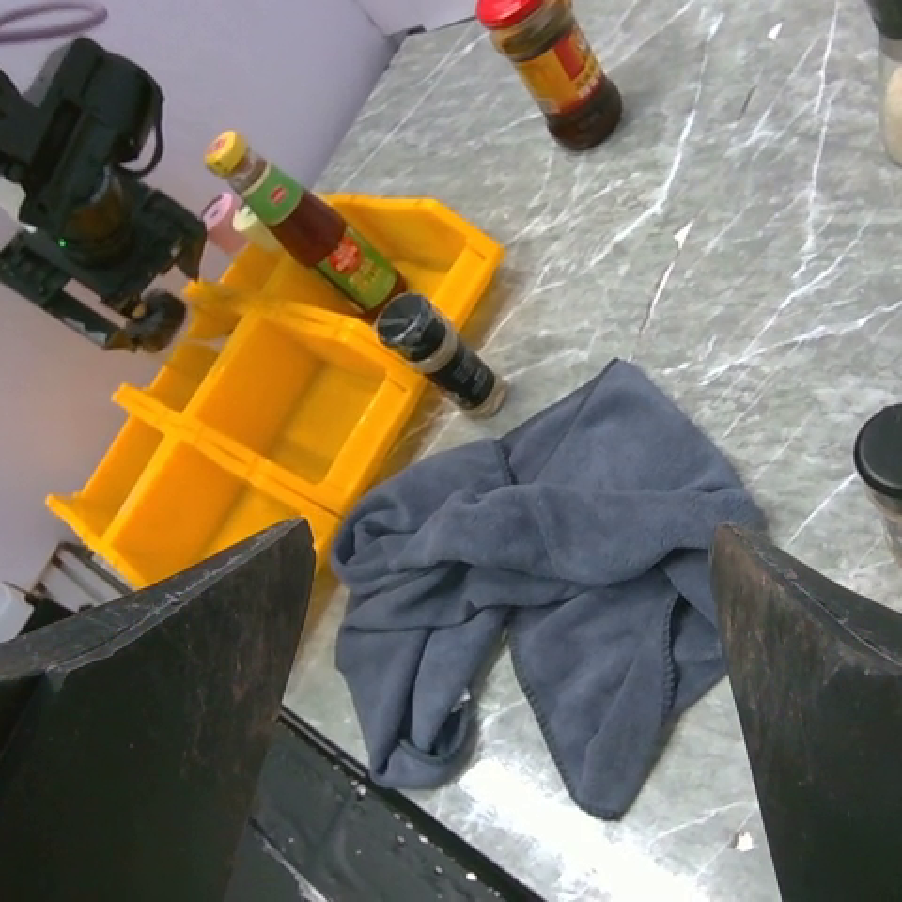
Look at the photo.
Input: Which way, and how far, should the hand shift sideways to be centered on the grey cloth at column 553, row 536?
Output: right: 1.6 centimetres
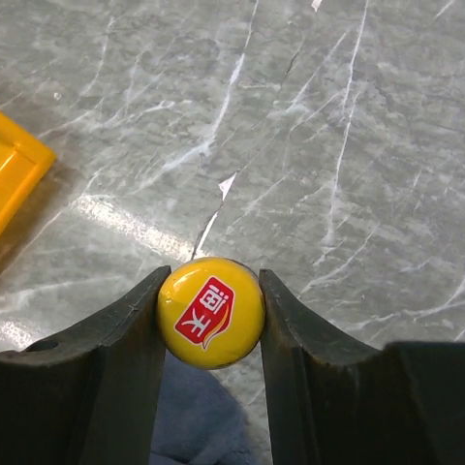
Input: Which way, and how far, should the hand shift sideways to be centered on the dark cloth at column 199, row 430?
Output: left: 1.5 centimetres
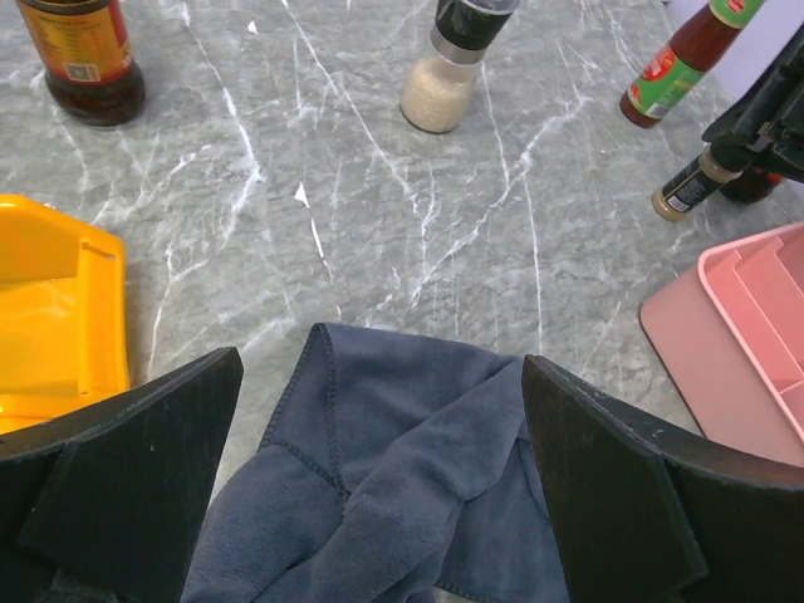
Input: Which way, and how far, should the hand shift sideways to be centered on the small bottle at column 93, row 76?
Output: left: 21.2 centimetres
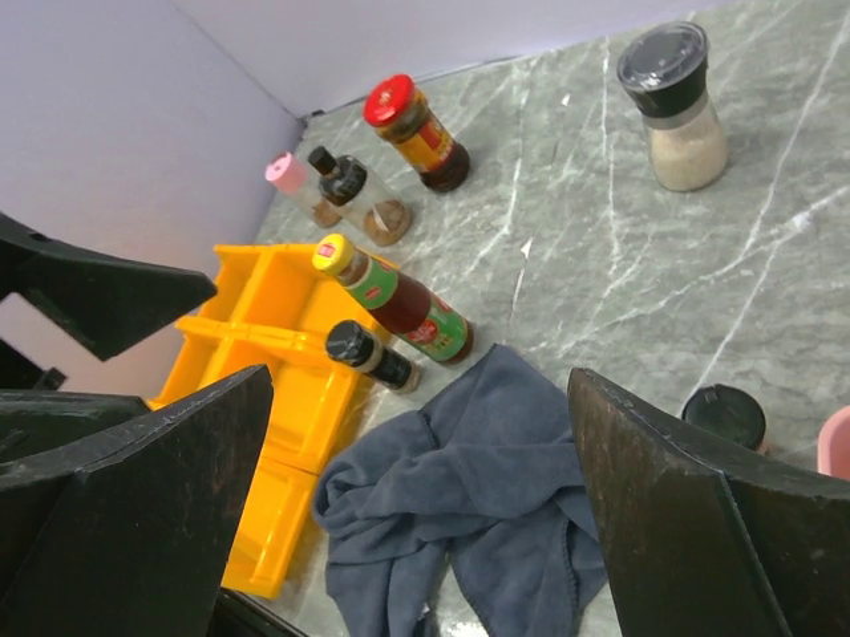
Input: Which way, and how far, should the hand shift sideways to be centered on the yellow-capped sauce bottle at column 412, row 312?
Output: left: 1.6 centimetres
